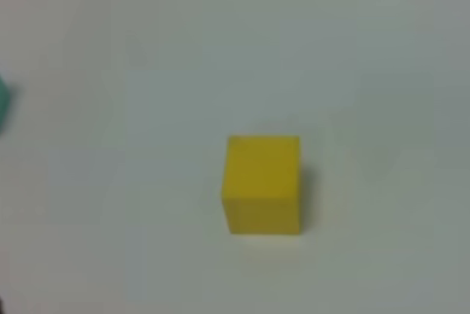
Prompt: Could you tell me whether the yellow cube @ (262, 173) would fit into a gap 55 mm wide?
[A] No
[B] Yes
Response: B

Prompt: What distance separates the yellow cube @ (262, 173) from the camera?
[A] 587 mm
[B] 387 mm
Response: B

